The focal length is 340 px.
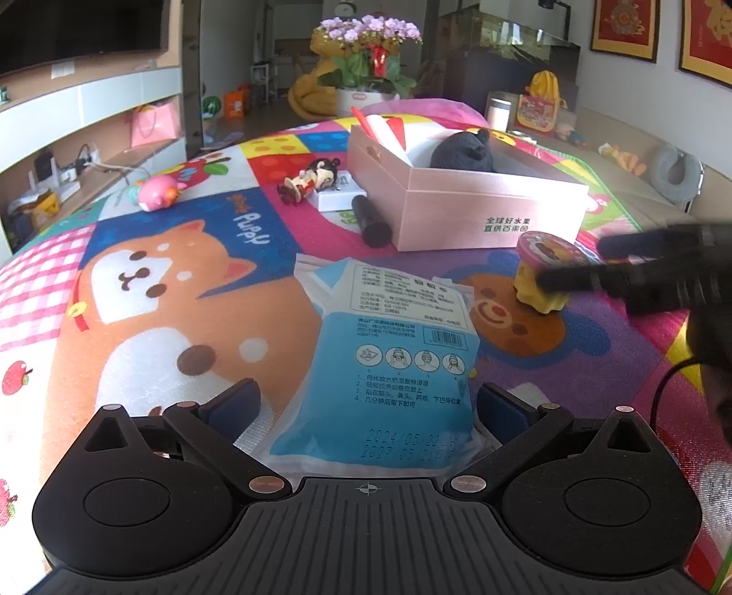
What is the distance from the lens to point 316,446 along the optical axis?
0.10 meters

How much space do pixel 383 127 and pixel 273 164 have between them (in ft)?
0.54

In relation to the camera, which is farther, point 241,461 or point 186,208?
point 186,208

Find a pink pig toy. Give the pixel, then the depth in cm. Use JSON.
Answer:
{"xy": [158, 192], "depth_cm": 29.3}

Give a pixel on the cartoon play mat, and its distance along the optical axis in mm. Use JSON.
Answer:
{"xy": [183, 274], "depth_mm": 227}

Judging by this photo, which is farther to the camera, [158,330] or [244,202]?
[244,202]

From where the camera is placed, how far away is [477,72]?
1847 mm

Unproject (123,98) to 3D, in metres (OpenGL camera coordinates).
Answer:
(-1.216, 1.019, -1.158)

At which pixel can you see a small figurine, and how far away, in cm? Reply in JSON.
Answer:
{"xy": [311, 181], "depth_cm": 31.5}

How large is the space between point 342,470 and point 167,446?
55 mm

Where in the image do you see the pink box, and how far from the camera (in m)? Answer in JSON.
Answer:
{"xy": [480, 215], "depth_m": 0.259}

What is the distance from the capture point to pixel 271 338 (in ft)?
0.61

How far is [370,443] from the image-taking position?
103 millimetres

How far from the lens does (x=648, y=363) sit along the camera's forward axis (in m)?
0.18

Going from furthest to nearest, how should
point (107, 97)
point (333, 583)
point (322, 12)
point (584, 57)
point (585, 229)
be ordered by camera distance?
point (322, 12)
point (584, 57)
point (107, 97)
point (585, 229)
point (333, 583)

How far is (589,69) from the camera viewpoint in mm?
1677

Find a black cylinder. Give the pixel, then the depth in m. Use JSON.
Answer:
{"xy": [370, 219], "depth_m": 0.278}

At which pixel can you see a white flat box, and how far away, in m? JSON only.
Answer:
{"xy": [334, 197], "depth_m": 0.313}

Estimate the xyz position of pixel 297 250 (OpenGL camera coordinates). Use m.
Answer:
(-0.054, 0.040, -0.261)

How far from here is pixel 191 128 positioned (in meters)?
2.08

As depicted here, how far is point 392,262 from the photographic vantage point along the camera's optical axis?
0.26 metres

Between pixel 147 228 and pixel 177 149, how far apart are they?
6.919 ft

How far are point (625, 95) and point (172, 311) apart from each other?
259.0cm
